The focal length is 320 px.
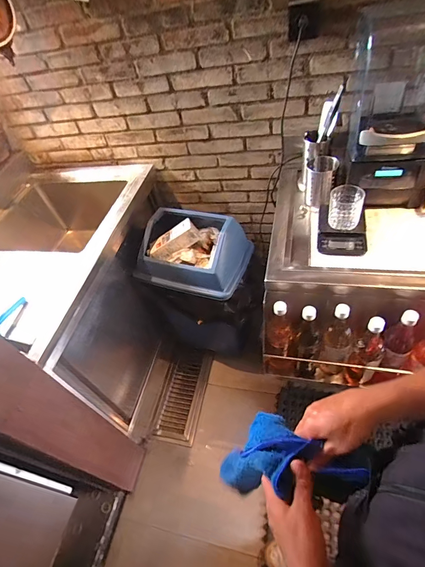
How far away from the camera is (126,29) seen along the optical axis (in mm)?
1064

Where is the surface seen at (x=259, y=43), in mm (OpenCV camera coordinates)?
(151, -764, 1027)

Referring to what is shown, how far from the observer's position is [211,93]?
45.66 inches

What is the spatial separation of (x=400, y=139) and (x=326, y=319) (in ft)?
1.644

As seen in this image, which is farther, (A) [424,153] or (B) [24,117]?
(B) [24,117]

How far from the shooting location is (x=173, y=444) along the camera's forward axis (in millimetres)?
1486

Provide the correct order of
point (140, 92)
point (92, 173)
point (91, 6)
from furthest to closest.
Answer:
point (92, 173) > point (140, 92) > point (91, 6)

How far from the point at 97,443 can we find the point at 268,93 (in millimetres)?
1403

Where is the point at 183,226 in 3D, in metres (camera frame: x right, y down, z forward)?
(-0.119, -0.234, 1.313)

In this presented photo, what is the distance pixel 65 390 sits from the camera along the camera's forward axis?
0.939 metres

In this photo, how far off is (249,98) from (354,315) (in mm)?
830

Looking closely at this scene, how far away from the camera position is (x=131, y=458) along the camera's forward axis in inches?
54.80

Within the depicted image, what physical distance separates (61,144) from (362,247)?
1.383 metres

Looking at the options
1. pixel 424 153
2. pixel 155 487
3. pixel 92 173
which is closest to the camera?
pixel 424 153

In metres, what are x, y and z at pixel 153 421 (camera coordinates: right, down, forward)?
(-0.287, 0.666, 1.559)

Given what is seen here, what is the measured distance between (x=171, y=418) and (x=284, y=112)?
141.2 cm

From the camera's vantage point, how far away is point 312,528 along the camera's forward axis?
39.2cm

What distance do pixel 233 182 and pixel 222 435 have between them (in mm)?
1159

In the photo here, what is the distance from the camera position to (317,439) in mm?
451

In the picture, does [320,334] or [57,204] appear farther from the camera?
[57,204]

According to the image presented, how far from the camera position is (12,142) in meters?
1.504

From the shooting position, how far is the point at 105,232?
133.9 centimetres

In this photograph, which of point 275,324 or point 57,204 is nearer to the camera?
point 275,324
